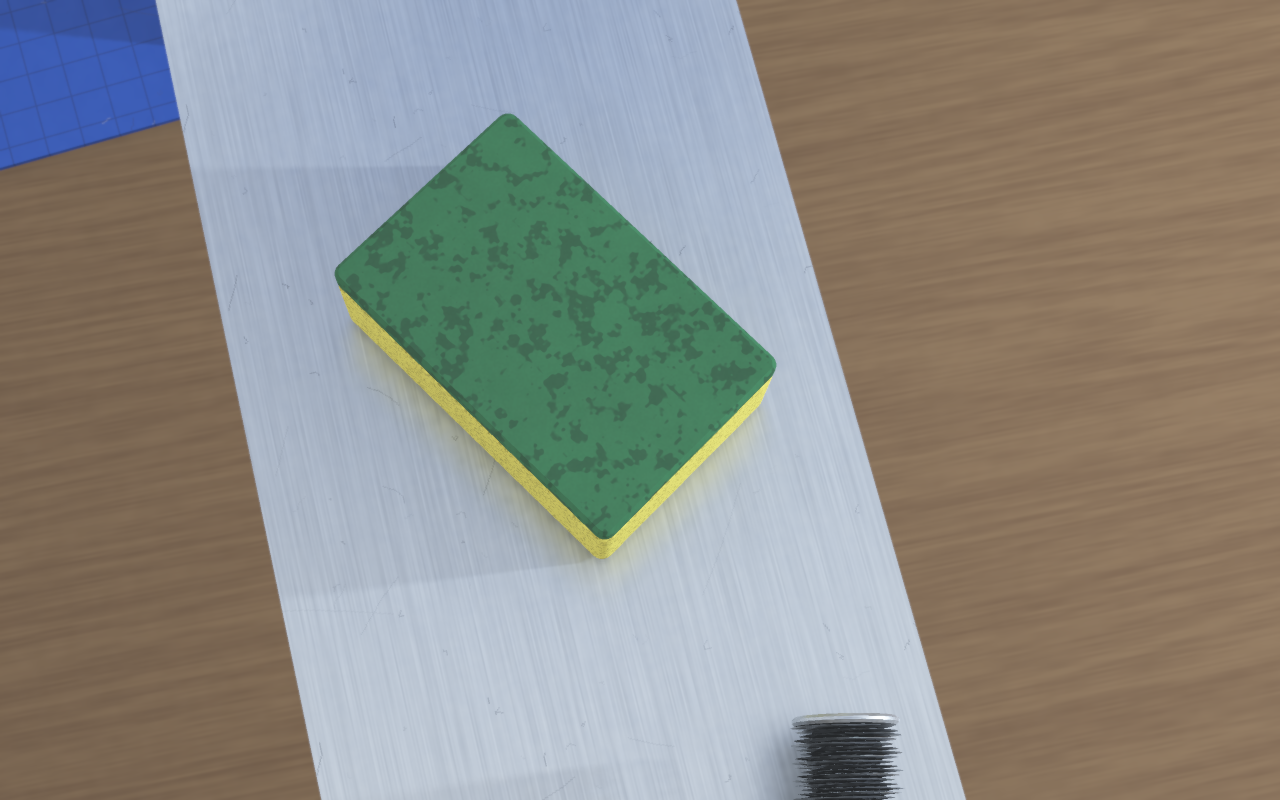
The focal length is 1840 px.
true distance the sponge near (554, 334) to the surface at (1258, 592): 15.6 inches.
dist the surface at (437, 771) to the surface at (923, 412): 13.3 inches.
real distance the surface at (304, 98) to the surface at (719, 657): 7.3 inches.
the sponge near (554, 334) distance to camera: 17.4 inches.
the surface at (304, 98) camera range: 19.4 inches.
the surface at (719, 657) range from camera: 18.1 inches.
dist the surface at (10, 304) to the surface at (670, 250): 14.0 inches.
